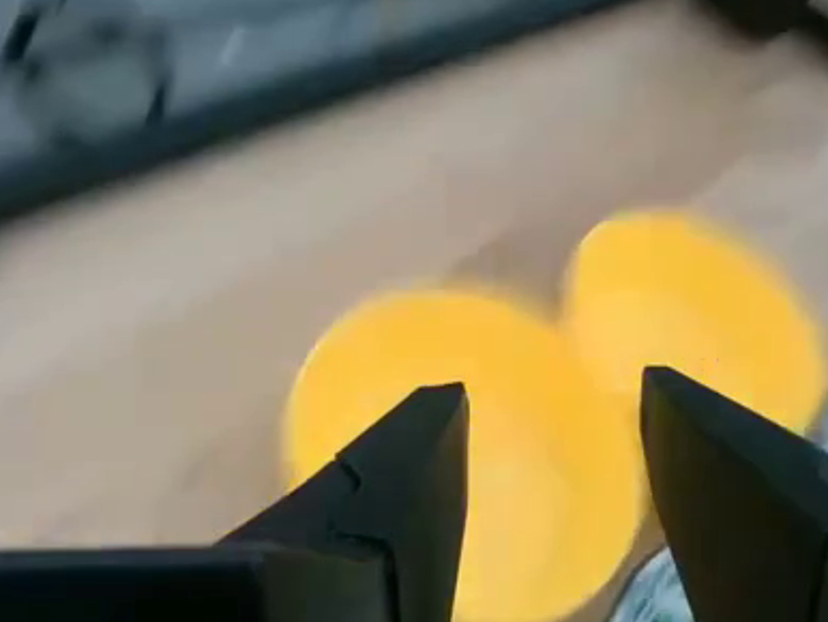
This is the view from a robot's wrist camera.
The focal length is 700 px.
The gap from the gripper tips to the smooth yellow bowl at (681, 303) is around 24 cm.
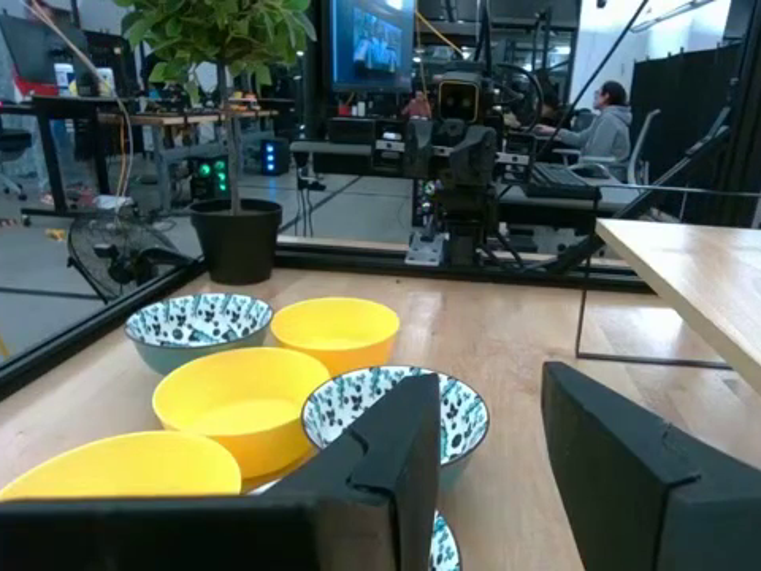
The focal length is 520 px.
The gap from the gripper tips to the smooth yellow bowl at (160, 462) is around 25 cm.
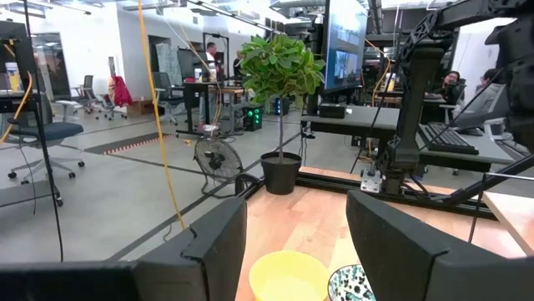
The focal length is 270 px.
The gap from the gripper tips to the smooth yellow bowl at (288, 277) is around 40 cm.
